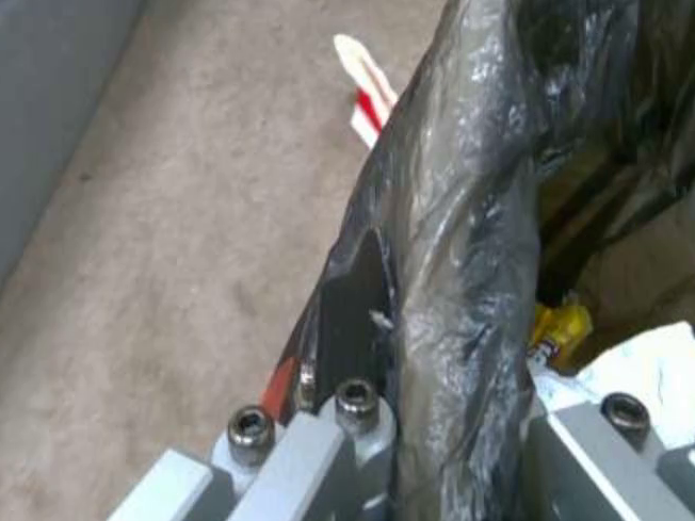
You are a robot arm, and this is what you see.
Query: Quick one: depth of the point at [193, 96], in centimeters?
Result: The camera is 72.2 cm from the point at [193, 96].
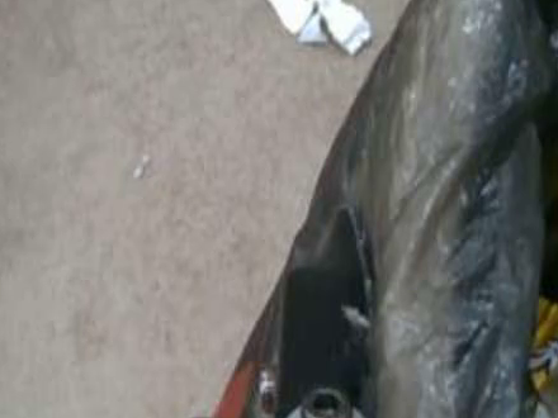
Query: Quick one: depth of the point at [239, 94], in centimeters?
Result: The camera is 71.1 cm from the point at [239, 94].
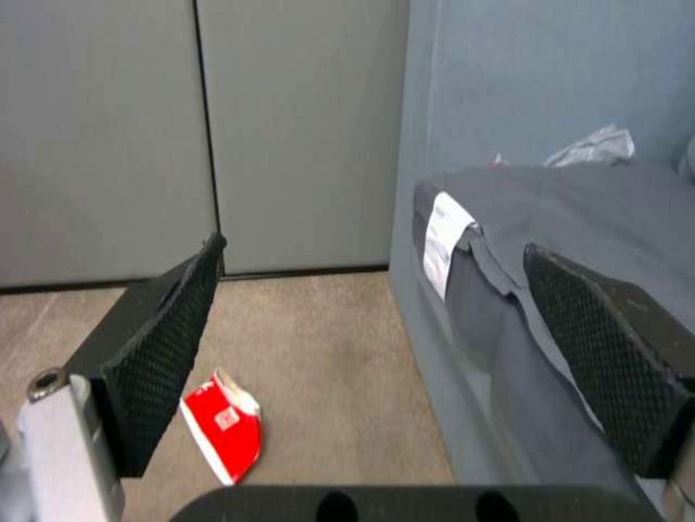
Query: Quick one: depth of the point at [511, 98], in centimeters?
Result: The camera is 58.3 cm from the point at [511, 98].
